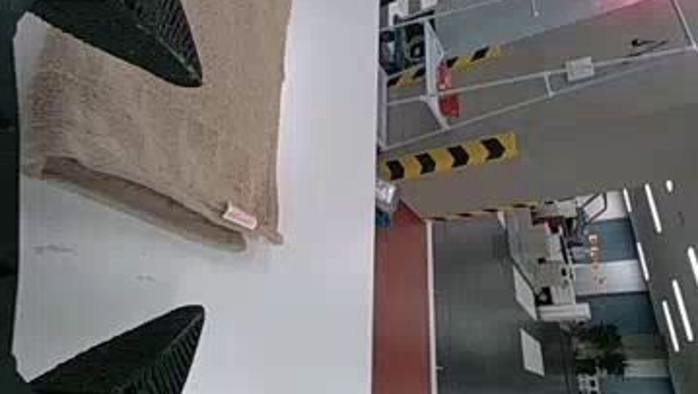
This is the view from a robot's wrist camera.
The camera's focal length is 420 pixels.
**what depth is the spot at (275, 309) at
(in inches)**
12.8 inches from the camera.

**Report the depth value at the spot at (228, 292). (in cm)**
Around 29.0 centimeters.

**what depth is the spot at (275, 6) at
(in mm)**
The depth is 388 millimeters.

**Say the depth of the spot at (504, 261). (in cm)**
Close to 586.6 centimeters.

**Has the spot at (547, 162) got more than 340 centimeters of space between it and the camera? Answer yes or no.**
No.

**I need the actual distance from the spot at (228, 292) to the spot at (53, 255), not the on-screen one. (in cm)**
roughly 11.0 centimeters

